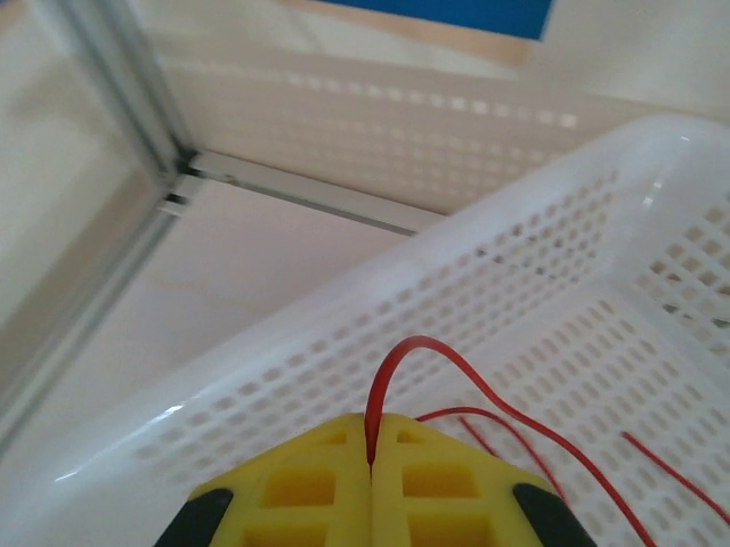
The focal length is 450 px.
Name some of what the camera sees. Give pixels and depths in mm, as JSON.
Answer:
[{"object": "white basket", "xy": [548, 262], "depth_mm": 242}]

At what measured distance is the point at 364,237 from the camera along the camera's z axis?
1.043 ft

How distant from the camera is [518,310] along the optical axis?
0.845 feet

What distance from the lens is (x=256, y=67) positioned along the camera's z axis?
29.5 cm

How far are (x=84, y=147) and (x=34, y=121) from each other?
0.040 metres

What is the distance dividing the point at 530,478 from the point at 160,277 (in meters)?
0.295

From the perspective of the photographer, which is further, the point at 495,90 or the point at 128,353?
the point at 128,353

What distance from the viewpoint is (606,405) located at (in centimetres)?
24.4

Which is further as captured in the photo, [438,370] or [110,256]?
[110,256]

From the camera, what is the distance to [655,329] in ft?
0.867

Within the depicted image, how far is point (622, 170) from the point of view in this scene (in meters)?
0.218

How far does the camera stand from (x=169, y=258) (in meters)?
0.317

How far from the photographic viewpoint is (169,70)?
325 mm

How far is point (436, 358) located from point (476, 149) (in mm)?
137

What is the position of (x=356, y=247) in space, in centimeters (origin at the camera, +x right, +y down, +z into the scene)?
(-0.6, -1.7, 31.3)

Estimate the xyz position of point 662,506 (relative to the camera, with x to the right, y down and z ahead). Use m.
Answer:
(0.146, 0.115, 0.218)

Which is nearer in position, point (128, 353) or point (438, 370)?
point (438, 370)

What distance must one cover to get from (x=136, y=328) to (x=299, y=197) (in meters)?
0.148
